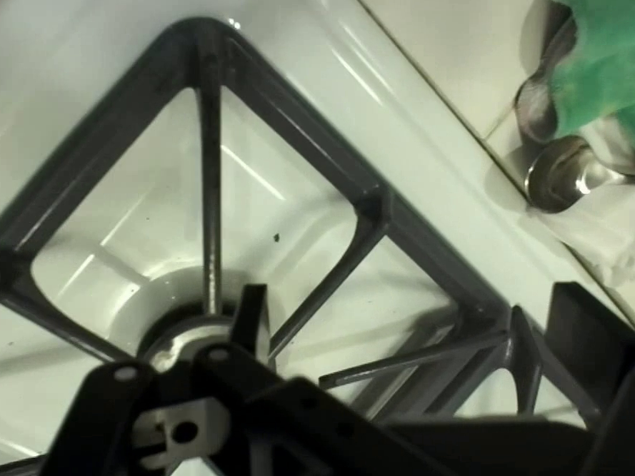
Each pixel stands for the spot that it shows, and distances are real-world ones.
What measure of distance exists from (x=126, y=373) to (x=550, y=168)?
0.23 meters

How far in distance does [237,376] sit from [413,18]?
0.19m

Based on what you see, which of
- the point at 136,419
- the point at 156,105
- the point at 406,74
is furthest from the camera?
the point at 406,74

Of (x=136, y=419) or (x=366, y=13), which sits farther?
(x=366, y=13)

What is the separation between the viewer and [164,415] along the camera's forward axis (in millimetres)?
110

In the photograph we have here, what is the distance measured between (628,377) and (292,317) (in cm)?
16.5

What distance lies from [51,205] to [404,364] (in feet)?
0.59

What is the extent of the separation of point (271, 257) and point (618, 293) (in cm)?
20.1

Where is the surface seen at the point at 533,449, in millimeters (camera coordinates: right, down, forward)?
(36, 36, 89)

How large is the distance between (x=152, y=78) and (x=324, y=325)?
0.14m

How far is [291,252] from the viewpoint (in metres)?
0.26

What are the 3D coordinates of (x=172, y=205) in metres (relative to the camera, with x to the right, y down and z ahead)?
(-0.065, -0.014, 0.235)

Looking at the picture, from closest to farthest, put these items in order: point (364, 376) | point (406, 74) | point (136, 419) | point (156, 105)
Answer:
point (136, 419)
point (156, 105)
point (406, 74)
point (364, 376)

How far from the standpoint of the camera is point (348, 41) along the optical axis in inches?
9.01

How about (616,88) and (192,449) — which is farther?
(616,88)

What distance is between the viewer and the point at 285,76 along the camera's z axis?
226mm

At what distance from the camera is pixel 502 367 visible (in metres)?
0.30

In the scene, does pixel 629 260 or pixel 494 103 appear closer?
pixel 494 103

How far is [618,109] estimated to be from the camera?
25.9 centimetres

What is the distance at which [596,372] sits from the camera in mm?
135

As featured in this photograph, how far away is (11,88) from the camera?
199 mm

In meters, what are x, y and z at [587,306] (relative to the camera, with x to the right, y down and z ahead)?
(0.071, 0.018, 0.139)

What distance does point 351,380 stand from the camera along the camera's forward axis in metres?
0.27
